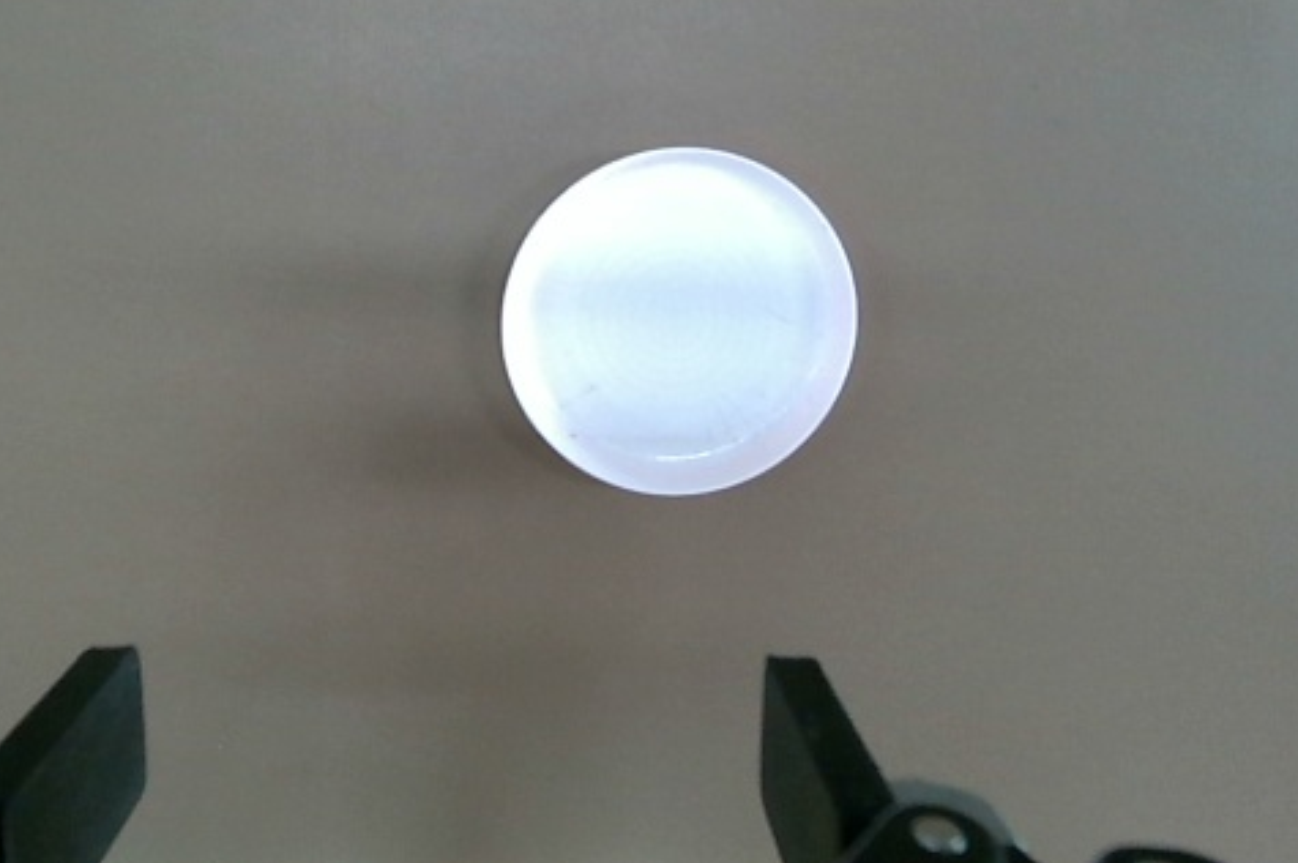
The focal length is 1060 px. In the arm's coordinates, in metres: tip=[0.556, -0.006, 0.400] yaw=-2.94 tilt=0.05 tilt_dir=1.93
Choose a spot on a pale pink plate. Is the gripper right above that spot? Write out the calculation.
Pale pink plate: pixel (676, 320)
Where the gripper would land: (498, 287)
Offset right in the picture ≈ 0.094 m
Offset up in the picture ≈ -0.019 m
Picture right, in the arm's axes = (cos(yaw), sin(yaw)) = (cos(-2.94), sin(-2.94)) = (-0.980, -0.200)
Picture up, in the arm's axes = (-sin(yaw), cos(yaw)) = (0.200, -0.980)
Move = offset right * picture right + offset up * picture up = 0.094 * (-0.980, -0.200) + (-0.019) * (0.200, -0.980) = (-0.096, 0.000) m
Target = tip + move = (0.556, -0.006) + (-0.096, 0.000) = (0.460, -0.006) m
Distance to move = sqrt((-0.096)^2 + 0.000^2) = 0.096 m
Lined up (within 0.02 m)? 0.096 >= 0.02, so no
